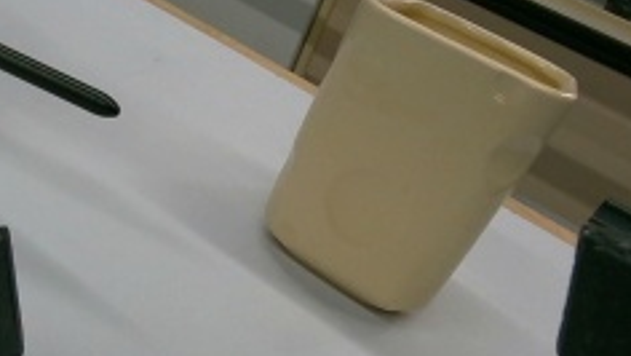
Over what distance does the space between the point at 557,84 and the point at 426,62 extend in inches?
2.80

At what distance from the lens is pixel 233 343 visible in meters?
0.194

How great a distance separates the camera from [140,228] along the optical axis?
0.225 meters

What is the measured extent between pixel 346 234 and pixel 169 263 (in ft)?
0.230

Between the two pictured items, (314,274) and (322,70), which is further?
(322,70)

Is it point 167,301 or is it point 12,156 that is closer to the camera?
point 167,301

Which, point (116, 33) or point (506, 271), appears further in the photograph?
point (116, 33)

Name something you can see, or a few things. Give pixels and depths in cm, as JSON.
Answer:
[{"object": "cup", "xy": [415, 143], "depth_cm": 21.2}]

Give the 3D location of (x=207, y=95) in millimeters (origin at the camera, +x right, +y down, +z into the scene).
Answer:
(-70, -53, 371)

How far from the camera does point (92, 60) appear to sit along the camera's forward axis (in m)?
0.344

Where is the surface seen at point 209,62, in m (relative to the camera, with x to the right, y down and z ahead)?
(-0.078, -0.084, 0.424)

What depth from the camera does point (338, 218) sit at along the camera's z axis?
0.233 meters

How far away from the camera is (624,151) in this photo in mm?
1315

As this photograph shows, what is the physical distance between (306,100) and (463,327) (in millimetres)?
228

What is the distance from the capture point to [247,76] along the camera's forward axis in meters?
0.435

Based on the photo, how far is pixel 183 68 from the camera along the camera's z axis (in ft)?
1.297

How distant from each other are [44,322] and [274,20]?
1447 millimetres

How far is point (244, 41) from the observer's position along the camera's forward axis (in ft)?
5.213
